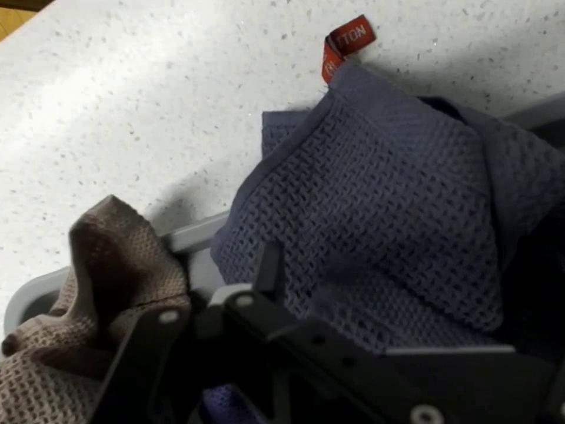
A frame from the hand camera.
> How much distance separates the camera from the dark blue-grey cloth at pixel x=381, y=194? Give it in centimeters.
Depth: 15.9 centimeters.
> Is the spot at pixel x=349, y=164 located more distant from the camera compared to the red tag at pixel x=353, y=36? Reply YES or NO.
NO
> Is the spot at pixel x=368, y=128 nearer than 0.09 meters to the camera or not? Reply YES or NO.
NO
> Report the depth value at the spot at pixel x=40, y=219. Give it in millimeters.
I'd estimate 284 millimeters.
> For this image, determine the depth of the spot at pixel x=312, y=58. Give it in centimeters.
Maybe 21.4 centimeters.
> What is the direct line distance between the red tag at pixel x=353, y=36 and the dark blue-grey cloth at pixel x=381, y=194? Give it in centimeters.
I'd say 9.0 centimeters.
